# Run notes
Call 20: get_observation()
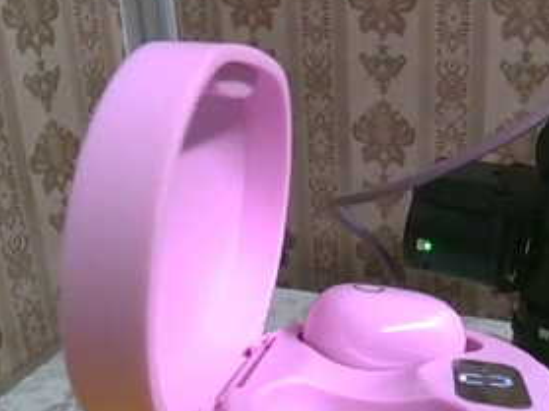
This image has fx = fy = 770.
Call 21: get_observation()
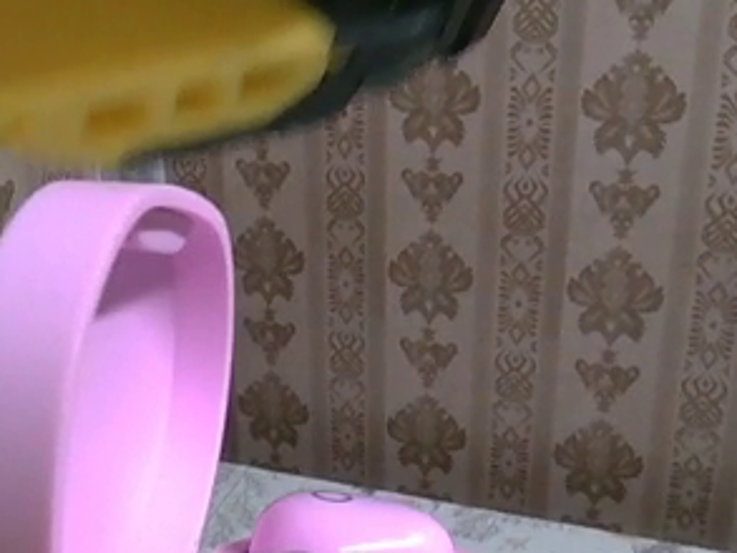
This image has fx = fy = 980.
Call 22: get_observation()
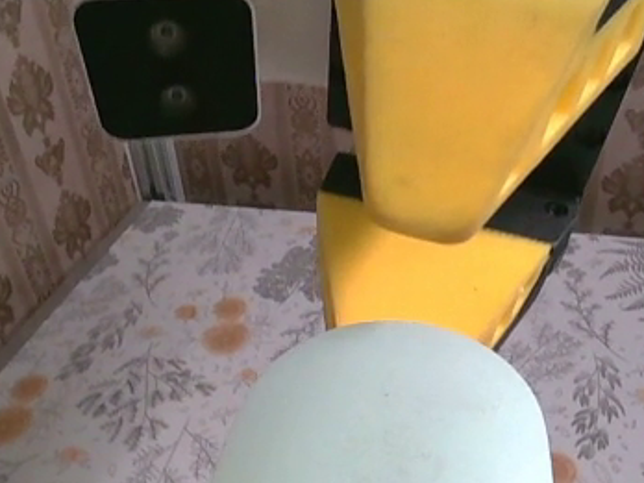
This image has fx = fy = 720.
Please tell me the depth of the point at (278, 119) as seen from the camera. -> 806mm
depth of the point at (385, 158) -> 98mm
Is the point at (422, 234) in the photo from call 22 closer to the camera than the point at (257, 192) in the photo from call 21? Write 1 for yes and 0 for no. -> 1
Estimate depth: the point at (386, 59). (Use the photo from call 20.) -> 747mm
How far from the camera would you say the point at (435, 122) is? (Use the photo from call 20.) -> 747mm
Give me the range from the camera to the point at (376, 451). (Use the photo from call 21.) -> 828mm
